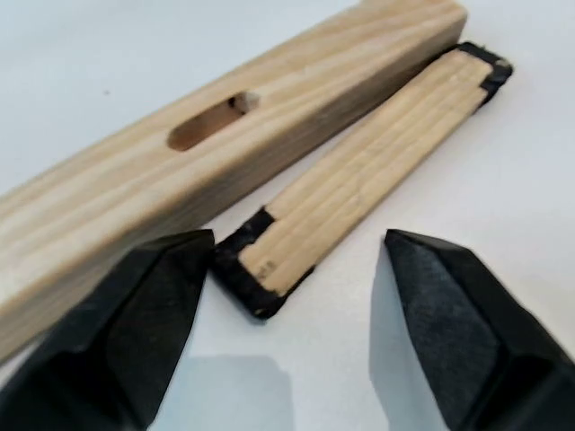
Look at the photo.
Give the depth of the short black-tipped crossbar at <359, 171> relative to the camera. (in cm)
10.1
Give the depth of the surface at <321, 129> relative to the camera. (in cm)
10.7
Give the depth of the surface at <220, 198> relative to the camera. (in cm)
9.7
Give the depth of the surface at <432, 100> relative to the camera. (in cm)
11.3
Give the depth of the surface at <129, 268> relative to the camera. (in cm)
6.4
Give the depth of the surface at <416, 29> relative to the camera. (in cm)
11.1
